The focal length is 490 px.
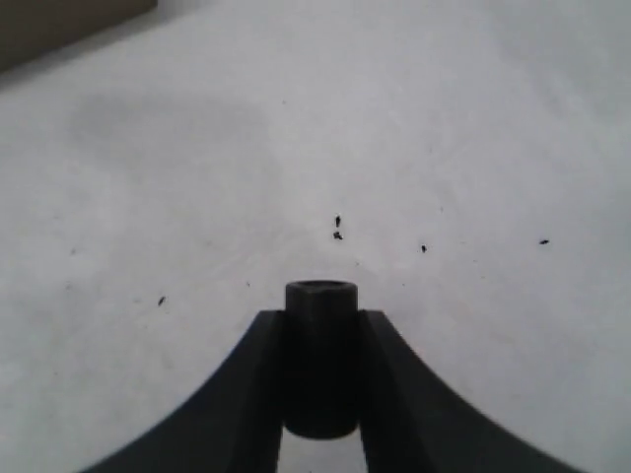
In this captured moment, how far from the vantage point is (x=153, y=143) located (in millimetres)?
229

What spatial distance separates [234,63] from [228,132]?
0.04m

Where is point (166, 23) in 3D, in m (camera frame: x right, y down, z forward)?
(-0.076, -0.098, 0.249)

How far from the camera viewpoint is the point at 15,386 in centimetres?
18.7

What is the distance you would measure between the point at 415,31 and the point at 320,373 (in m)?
0.23

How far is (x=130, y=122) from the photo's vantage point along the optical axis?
0.23m

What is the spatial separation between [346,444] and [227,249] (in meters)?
0.10

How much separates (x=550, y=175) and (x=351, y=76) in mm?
123

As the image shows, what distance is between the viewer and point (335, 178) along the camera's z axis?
24.3cm

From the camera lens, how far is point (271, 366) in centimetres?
9.3

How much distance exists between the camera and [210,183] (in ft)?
0.75

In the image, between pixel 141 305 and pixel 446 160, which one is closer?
pixel 141 305

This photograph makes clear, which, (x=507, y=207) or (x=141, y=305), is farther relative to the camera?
(x=507, y=207)

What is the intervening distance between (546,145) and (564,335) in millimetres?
105

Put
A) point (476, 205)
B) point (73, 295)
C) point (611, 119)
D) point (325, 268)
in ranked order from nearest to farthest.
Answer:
point (73, 295)
point (325, 268)
point (476, 205)
point (611, 119)

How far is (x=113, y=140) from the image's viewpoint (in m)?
0.23

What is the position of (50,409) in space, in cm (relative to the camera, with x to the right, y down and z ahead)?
(-10.1, 7.4, 18.7)

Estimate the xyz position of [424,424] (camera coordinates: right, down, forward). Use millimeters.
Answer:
(16, 30, 71)

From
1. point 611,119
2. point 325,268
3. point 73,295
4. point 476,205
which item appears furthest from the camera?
point 611,119

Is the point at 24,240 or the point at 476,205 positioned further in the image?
the point at 476,205

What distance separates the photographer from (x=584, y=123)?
28.7cm

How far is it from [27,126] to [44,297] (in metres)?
0.08

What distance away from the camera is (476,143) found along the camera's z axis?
26.7 centimetres
